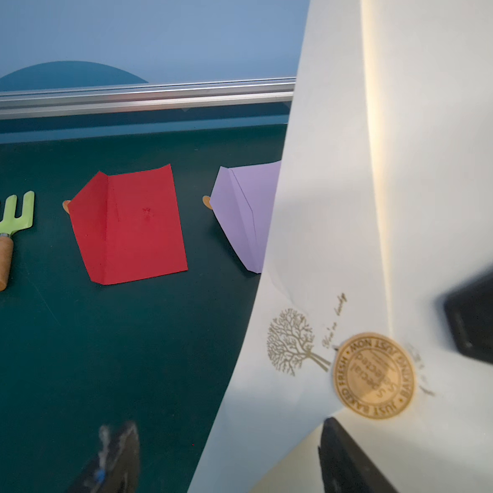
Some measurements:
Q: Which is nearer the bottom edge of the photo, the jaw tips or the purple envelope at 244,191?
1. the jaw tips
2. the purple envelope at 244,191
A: 1. the jaw tips
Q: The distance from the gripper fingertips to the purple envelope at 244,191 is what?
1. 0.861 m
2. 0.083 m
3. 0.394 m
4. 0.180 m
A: 3. 0.394 m
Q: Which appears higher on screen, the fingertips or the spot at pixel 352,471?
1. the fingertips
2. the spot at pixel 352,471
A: 1. the fingertips
